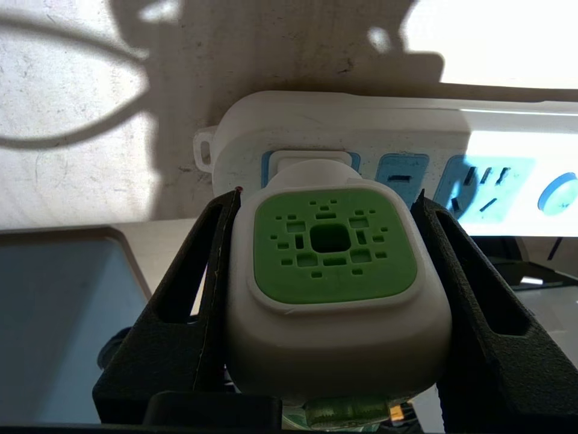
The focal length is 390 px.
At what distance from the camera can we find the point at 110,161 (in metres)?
0.196

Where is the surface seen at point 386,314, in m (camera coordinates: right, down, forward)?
(0.019, 0.019, 0.075)

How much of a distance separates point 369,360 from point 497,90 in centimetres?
16.1

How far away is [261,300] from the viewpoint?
0.251ft

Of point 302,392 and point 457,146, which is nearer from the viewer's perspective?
point 302,392

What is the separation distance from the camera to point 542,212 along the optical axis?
0.174 metres

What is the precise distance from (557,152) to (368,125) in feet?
0.269

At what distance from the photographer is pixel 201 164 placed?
0.589 ft

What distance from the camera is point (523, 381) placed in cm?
6.3

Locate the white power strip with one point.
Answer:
(510, 133)

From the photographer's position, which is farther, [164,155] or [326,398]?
[164,155]

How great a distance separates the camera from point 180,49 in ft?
0.524

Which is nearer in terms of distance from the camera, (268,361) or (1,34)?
(268,361)

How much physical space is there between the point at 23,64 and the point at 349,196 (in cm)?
15.1

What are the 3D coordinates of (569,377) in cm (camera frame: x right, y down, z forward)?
(4.7, 2.7, 6.4)

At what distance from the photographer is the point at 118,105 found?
175 millimetres

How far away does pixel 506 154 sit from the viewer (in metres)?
0.154

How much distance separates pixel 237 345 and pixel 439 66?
0.152 m
